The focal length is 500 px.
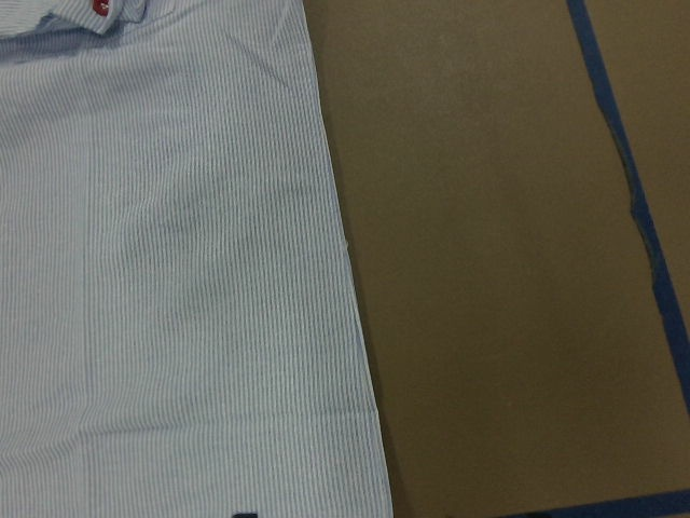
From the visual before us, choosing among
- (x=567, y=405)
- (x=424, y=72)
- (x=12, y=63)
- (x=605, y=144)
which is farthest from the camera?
(x=12, y=63)

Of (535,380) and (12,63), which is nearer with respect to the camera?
(535,380)

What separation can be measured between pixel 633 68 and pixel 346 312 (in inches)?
8.22

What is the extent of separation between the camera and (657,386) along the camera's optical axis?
242 millimetres

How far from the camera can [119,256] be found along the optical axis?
288 mm

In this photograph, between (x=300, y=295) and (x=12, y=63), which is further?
(x=12, y=63)

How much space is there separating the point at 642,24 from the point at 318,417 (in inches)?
11.11

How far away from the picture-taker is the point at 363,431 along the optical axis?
0.828 feet

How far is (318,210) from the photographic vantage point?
0.280m

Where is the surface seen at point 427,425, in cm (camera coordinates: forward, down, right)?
(25.1, 8.5, 4.1)

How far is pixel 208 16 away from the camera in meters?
0.310

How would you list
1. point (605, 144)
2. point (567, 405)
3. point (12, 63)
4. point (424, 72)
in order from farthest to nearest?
1. point (12, 63)
2. point (424, 72)
3. point (605, 144)
4. point (567, 405)

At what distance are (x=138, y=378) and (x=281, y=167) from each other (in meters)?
0.142

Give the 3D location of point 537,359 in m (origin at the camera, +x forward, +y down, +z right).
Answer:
(0.251, 0.052, 0.096)

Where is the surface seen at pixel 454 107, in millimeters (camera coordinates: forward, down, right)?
(284, -85, 62)

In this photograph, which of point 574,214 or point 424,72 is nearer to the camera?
point 574,214

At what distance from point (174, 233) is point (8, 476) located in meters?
0.159

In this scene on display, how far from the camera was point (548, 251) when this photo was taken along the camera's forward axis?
261mm

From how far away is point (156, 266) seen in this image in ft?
0.938

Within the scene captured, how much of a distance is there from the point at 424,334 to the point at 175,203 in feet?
0.524

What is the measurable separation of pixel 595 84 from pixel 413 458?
0.224 meters

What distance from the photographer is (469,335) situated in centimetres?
25.8

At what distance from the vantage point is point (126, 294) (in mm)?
285
